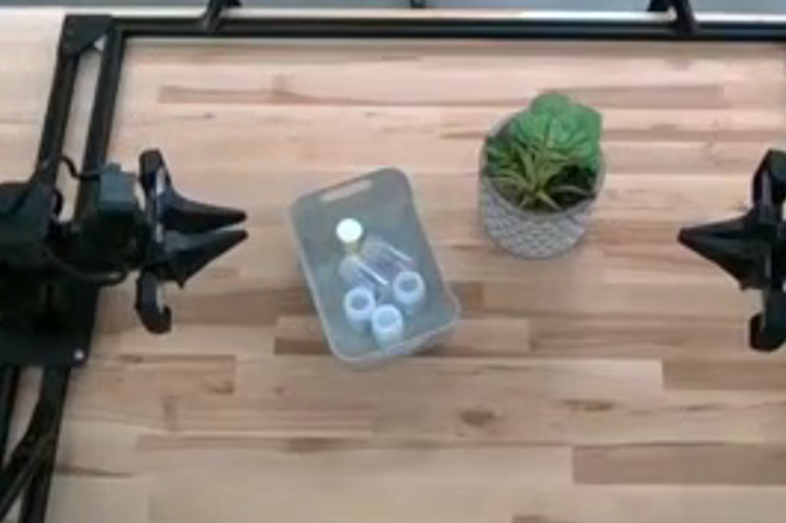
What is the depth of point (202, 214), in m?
0.903
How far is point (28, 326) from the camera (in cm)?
95.1
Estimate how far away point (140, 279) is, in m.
0.828
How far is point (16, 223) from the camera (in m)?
0.787
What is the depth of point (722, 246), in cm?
87.6
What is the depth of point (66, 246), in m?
0.858
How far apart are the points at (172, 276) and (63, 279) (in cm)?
10.4
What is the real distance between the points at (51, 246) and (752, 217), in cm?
63.4
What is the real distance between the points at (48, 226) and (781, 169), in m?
0.668
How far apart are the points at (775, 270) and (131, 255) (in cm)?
59.0
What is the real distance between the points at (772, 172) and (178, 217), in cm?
56.8
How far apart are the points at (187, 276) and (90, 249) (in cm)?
9.1
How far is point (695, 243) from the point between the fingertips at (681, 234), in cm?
1.6
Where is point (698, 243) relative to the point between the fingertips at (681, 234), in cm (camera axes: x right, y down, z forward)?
1.4, 0.8, -1.0
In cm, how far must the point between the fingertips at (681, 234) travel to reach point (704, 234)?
2.2
